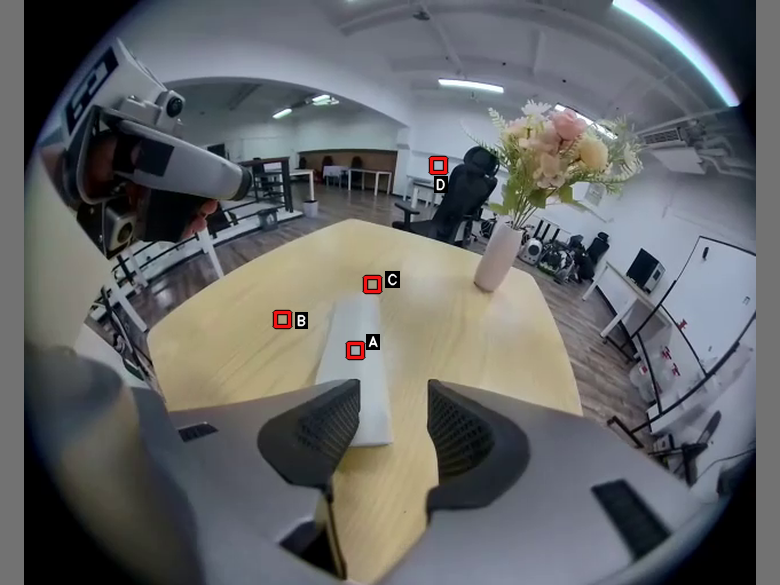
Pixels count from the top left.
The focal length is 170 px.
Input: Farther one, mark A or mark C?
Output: mark C
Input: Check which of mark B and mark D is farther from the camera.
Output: mark D
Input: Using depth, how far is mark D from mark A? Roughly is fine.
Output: 5.26 m
